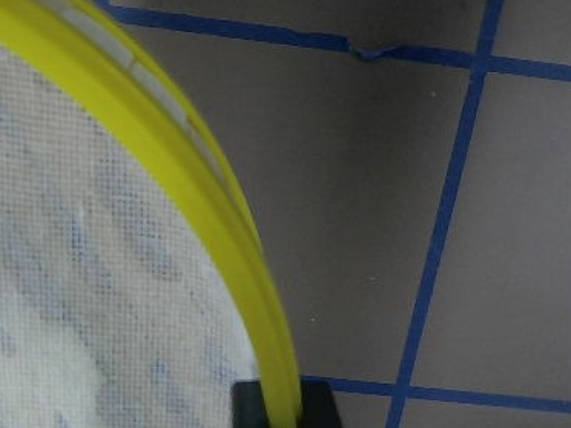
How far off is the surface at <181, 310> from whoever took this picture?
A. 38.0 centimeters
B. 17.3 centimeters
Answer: B
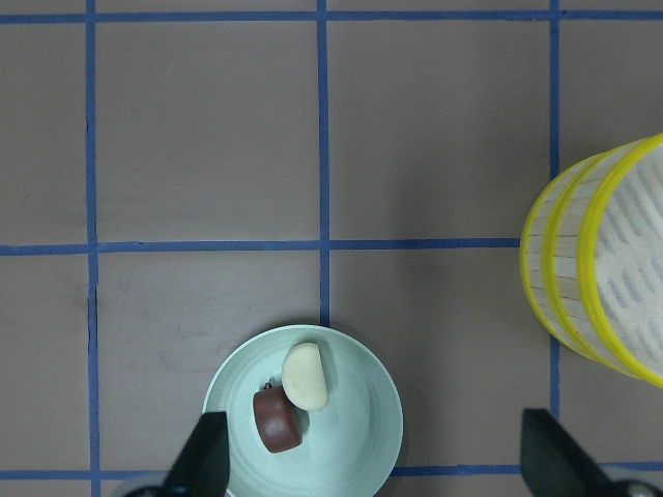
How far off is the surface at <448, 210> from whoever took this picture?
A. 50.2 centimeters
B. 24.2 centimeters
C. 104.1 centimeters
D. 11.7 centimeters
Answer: A
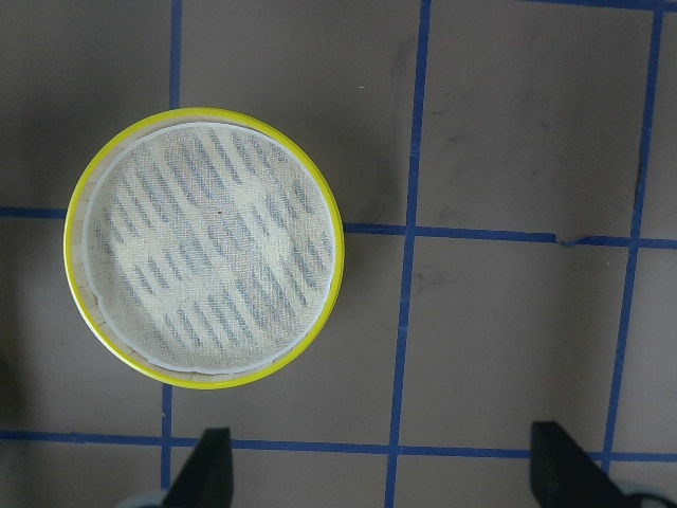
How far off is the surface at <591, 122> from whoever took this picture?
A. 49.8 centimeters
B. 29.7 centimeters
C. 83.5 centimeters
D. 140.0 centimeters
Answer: A
